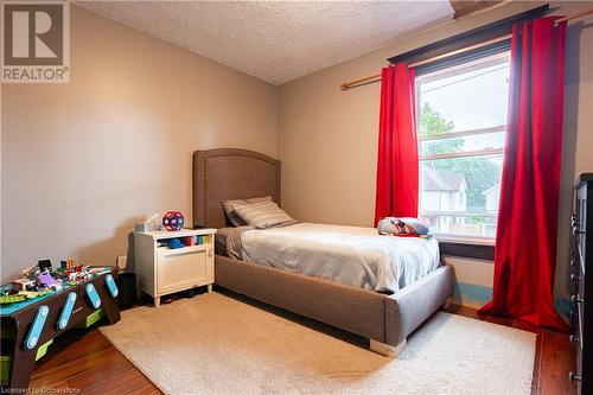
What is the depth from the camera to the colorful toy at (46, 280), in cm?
168.8
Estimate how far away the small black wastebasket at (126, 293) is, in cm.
235.6
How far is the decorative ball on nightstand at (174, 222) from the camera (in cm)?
258.8
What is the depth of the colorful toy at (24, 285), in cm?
164.3
